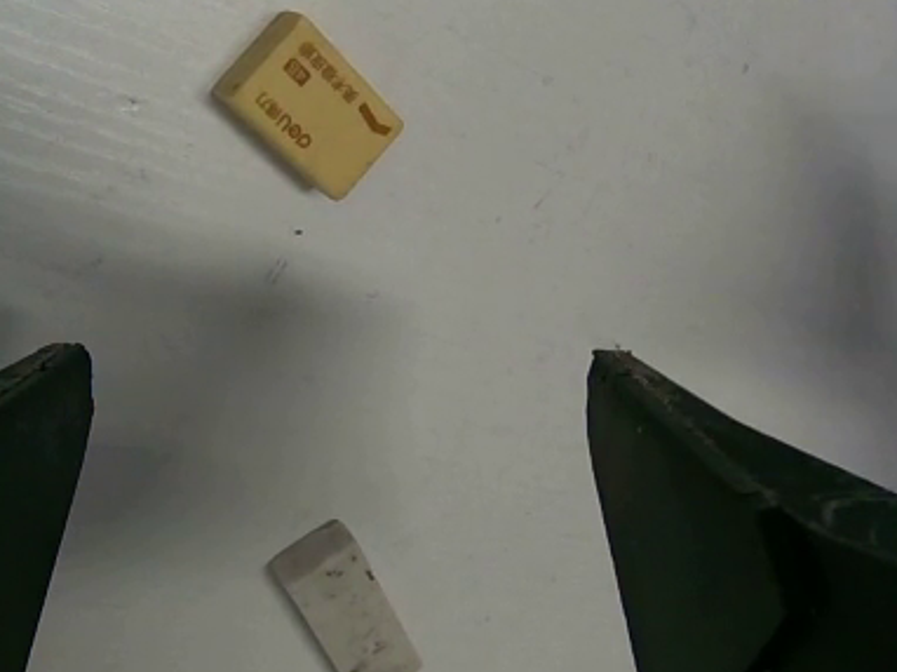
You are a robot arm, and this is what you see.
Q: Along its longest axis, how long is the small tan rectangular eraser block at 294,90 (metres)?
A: 0.034 m
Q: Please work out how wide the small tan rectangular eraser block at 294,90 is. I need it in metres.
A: 0.023 m
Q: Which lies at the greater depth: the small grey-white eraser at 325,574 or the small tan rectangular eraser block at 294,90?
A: the small grey-white eraser
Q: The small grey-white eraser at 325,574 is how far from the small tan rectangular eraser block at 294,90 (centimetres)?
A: 11.9 cm
